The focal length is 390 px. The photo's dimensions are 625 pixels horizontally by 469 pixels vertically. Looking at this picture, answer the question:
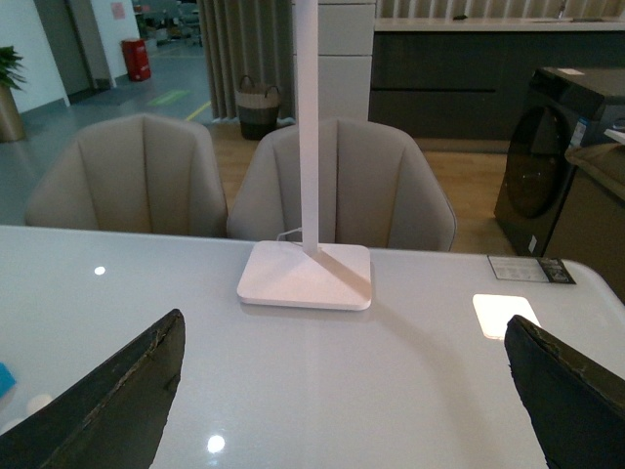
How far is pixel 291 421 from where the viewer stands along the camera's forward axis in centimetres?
47.0

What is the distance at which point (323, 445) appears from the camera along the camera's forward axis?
0.446 metres

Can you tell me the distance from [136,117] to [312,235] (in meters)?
0.604

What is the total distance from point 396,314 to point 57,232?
2.418 ft

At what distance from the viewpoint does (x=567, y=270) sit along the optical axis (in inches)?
27.72

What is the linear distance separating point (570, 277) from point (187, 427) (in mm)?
668

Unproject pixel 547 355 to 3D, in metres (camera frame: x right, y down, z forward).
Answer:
(0.050, 0.025, 0.083)

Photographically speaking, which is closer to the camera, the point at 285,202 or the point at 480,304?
the point at 480,304

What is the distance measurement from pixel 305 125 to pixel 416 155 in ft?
1.280

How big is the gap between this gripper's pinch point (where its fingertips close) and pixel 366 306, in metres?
0.524

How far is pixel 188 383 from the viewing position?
0.511 meters

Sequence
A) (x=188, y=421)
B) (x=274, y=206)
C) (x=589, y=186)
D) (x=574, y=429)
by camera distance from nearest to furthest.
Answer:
(x=574, y=429), (x=188, y=421), (x=274, y=206), (x=589, y=186)

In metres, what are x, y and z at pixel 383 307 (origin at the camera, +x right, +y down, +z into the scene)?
(0.115, 0.111, 0.632)

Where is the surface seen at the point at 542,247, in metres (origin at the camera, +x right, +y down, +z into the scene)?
(1.065, 0.040, 1.790)

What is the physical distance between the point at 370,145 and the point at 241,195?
319 millimetres

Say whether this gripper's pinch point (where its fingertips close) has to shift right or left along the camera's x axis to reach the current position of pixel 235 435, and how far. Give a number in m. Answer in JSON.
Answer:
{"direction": "left", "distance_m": 0.098}

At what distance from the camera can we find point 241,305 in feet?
2.089

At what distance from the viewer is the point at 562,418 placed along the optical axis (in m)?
0.080

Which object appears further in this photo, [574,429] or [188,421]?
[188,421]

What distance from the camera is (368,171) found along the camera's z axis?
91.2 centimetres

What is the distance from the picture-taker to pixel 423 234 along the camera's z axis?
87.0 centimetres

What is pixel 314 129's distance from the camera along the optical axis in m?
0.590

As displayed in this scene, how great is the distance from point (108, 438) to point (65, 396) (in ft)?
0.035

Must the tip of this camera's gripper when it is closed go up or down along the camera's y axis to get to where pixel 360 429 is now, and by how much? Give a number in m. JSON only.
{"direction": "down", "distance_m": 0.205}

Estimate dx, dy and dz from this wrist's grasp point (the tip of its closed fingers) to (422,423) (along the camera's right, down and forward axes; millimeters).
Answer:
(125, 200, 366)

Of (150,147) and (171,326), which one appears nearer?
(171,326)

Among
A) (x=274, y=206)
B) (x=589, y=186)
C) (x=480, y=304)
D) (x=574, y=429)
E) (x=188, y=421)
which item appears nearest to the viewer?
(x=574, y=429)
